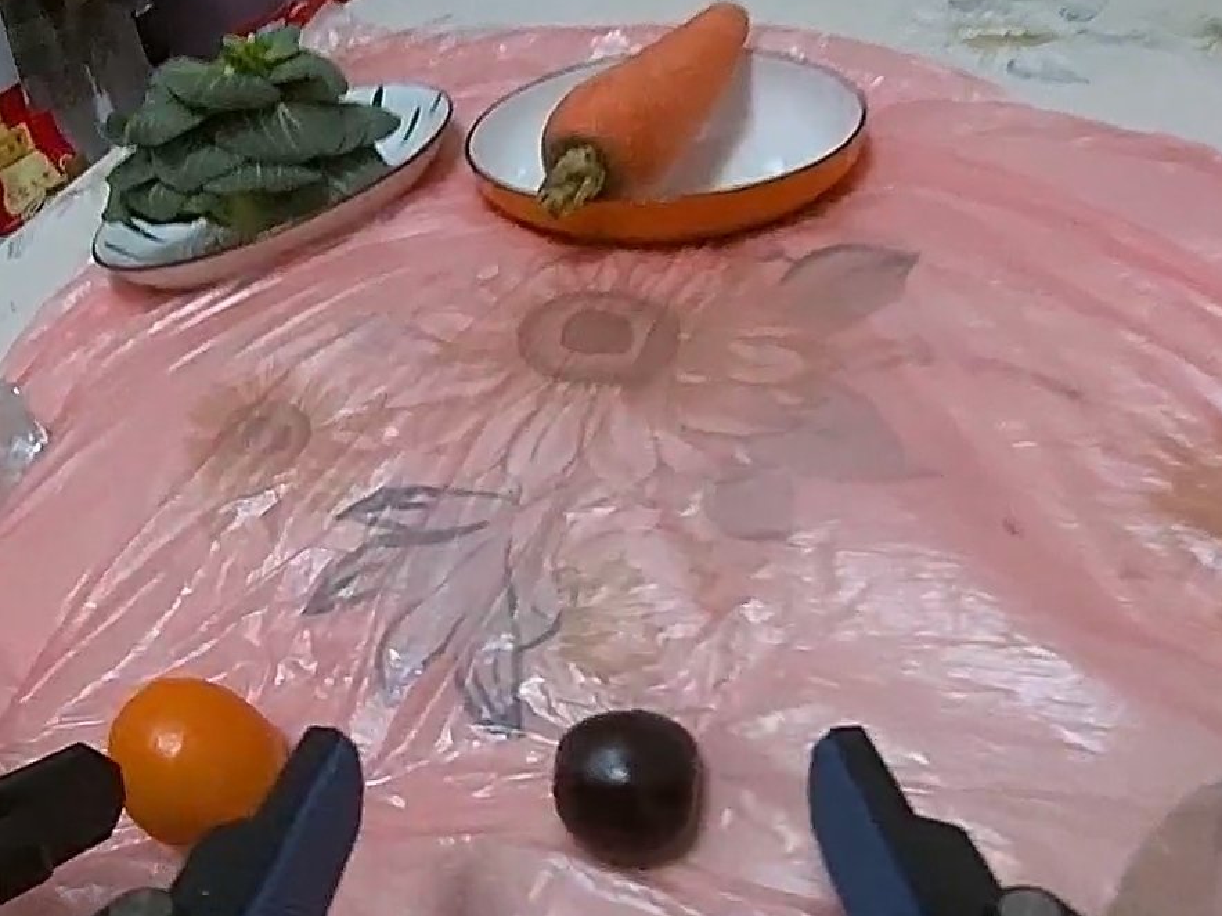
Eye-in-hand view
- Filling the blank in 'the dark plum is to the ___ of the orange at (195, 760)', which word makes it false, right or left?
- Left.
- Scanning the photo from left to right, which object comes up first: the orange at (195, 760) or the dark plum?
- The orange.
